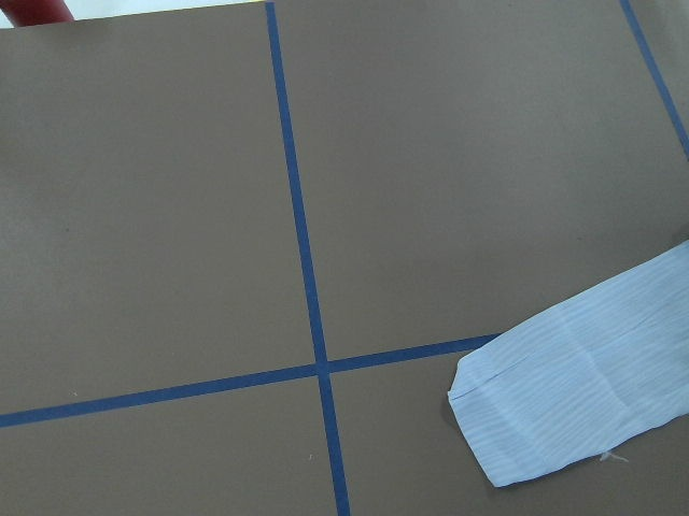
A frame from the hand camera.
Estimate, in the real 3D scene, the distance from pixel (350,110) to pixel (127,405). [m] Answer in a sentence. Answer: The vector from pixel (350,110) to pixel (127,405) has a length of 0.343 meters.
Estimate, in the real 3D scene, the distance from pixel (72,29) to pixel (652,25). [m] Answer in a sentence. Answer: The vector from pixel (72,29) to pixel (652,25) has a length of 0.635 meters.
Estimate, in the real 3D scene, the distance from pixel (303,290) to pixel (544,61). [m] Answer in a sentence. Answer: The vector from pixel (303,290) to pixel (544,61) has a length of 0.360 meters.
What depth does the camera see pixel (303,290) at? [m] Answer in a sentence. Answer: Pixel (303,290) has a depth from the camera of 0.447 meters.
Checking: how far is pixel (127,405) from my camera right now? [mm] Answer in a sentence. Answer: Relative to the camera, pixel (127,405) sits at a depth of 411 millimeters.
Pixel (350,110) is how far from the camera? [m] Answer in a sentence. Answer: Along the camera's viewing axis, pixel (350,110) is 0.509 meters out.
